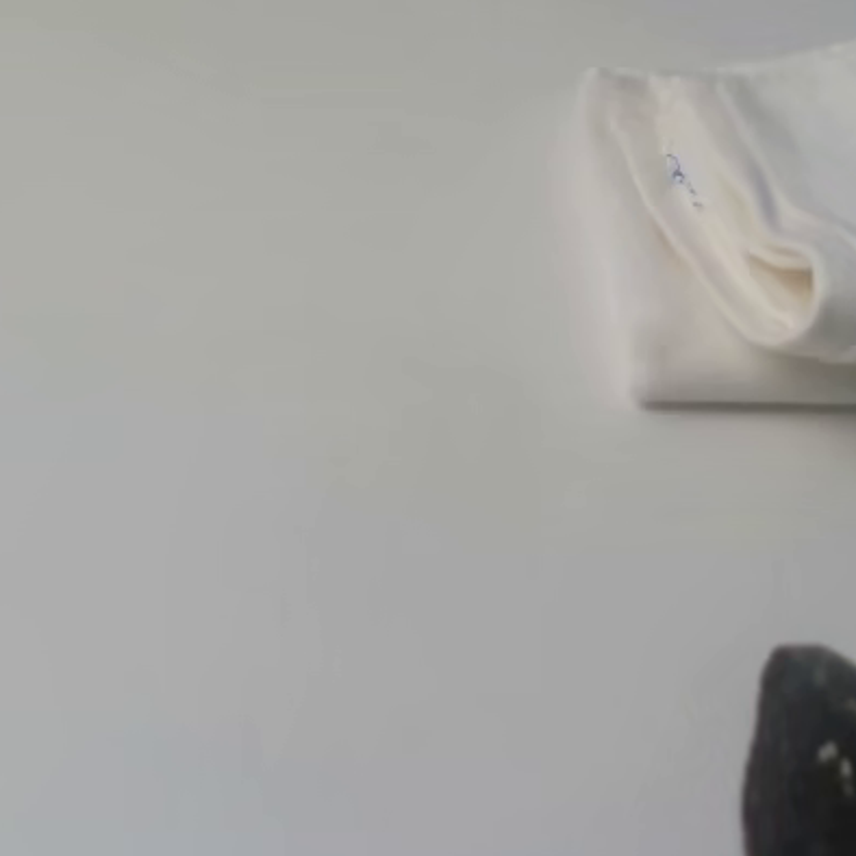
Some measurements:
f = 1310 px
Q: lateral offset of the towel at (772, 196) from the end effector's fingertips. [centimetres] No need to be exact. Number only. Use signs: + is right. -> +18
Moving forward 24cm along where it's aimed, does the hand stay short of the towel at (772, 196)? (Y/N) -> Y
